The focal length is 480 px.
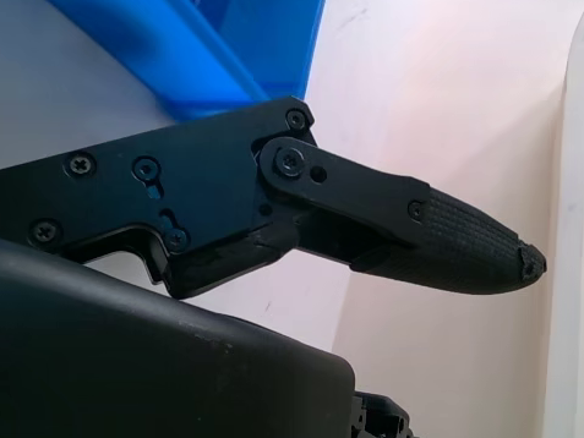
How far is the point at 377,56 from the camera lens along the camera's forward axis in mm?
573

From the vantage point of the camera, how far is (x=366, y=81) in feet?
1.79

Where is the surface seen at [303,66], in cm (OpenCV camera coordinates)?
(0.7, -9.1, 29.0)

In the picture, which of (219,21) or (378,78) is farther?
(378,78)

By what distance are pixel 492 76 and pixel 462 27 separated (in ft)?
0.32

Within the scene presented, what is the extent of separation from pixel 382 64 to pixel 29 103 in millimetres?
458

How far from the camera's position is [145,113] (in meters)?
0.27

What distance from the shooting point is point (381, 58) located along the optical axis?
58.1 cm

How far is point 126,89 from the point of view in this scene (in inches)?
10.06

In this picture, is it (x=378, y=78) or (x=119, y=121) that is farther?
(x=378, y=78)

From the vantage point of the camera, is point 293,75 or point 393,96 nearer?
point 293,75

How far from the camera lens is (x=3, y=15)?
7.91 inches

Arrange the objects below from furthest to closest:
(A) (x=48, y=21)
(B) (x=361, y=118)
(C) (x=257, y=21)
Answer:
(B) (x=361, y=118) → (C) (x=257, y=21) → (A) (x=48, y=21)

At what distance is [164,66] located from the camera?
0.25 metres

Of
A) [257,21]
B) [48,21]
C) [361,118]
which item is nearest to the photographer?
[48,21]

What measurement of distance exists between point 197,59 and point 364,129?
0.34 meters

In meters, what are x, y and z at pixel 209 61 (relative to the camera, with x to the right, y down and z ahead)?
(-0.039, -0.076, 0.238)

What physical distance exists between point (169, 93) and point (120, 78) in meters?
0.03

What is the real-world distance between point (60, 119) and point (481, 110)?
577mm

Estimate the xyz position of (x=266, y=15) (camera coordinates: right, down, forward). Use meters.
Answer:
(-0.016, -0.131, 0.315)

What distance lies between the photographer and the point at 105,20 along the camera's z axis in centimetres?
22.5

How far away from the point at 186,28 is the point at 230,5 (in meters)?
0.12

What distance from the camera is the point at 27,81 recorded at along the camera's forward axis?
0.21 m
